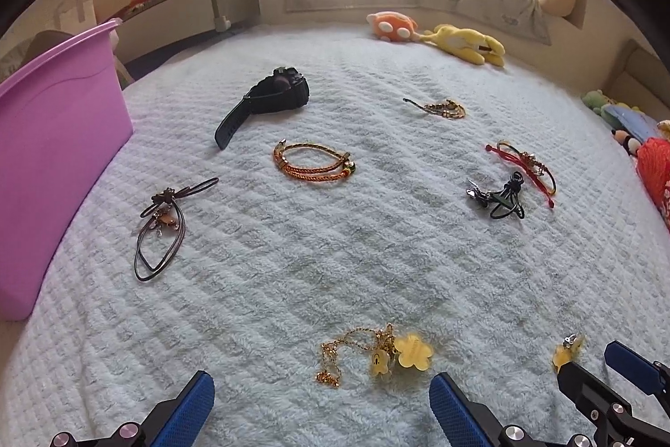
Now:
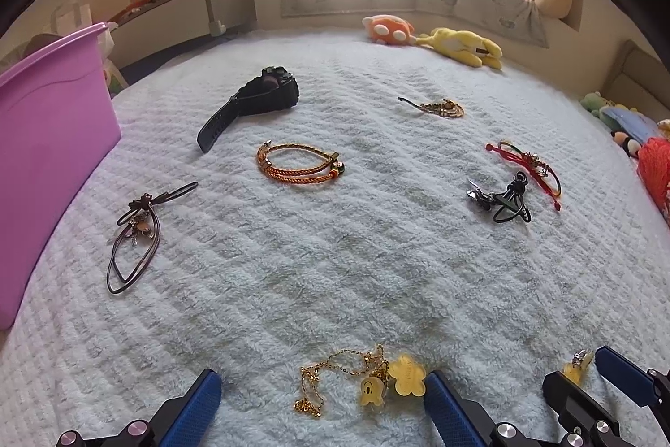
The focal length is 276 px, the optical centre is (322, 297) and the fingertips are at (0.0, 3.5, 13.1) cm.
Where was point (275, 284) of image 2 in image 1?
[297, 271]
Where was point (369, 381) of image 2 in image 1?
[377, 354]
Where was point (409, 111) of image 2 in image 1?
[414, 112]
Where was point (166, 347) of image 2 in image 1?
[194, 326]
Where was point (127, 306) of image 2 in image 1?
[156, 293]
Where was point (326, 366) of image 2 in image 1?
[344, 342]
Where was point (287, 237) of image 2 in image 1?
[306, 230]
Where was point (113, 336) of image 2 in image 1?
[143, 321]
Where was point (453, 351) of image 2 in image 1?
[457, 326]
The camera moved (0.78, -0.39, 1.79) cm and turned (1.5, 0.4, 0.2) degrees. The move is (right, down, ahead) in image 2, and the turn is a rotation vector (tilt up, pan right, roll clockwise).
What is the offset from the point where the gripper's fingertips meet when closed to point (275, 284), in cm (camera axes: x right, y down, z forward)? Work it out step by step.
Match in image 1: (297, 271)
Lens distortion: small
Without the rotation = (297, 271) rotated by (-1.5, -0.4, -0.2) degrees = (295, 278)
Shift in x = 295 - 275 = 20 px
Pixels from centre = 295 - 322 = -27 px
Depth = (focal length * move right - pixels from centre * move ahead) / shift = (276 * 0.78 - (-27) * 1.79) / 20 = (215.28 - (-48.33)) / 20 = 263.61 / 20 = 13.2 cm
Right of the camera = (x - centre x) * depth / focal length = (275 - 322) * 13.2 / 276 = -2.2 cm
Down from the camera = (y - centre y) * depth / focal length = (284 - 297) * 13.2 / 276 = -0.6 cm
From the fingertips = (right, down, depth) - fingertips = (-2.2, -0.6, 13.2) - (0.0, 3.5, 13.1) = (-2.2, -4.1, 0.1) cm
If I closed now, would that point be between the fingertips? no
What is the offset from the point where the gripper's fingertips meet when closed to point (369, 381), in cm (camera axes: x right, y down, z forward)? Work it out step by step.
Match in image 1: (377, 354)
Lens distortion: too large to triangulate
Estimated depth: about 10.8 cm
Right of the camera: about 1.9 cm
Down from the camera: about 3.5 cm
From the fingertips = (right, down, depth) - fingertips = (1.9, 3.5, 10.8) - (0.0, 3.5, 13.1) = (1.9, 0.0, -2.3) cm
If I closed now, would that point be between the fingertips? yes
